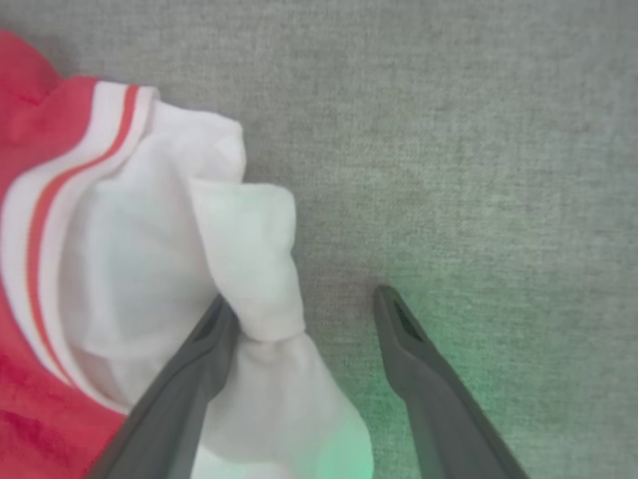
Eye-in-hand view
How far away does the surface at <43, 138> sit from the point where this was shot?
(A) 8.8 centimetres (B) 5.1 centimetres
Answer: (A) 8.8 centimetres
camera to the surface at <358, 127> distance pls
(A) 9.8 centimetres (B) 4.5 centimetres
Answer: (A) 9.8 centimetres
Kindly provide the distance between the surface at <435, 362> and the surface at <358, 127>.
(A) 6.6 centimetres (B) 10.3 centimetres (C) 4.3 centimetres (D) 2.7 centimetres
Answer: (A) 6.6 centimetres
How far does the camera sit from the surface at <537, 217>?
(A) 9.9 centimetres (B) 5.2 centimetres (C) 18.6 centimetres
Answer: (A) 9.9 centimetres
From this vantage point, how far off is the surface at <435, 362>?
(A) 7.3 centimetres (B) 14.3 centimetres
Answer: (A) 7.3 centimetres
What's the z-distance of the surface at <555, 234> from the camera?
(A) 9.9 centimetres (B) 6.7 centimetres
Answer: (A) 9.9 centimetres
